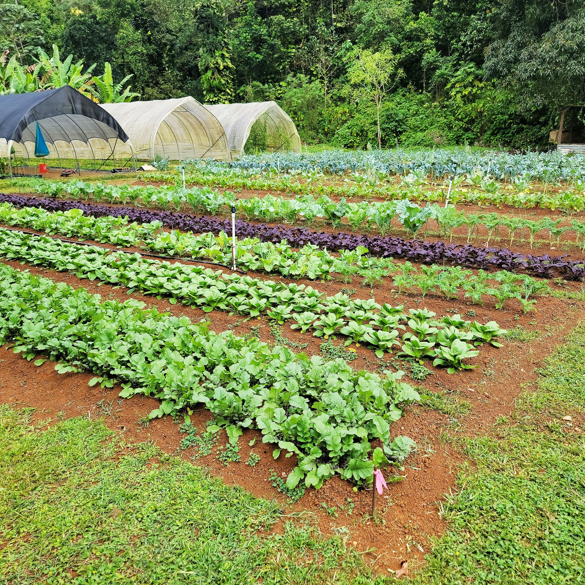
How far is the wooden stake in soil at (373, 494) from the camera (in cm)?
249.0
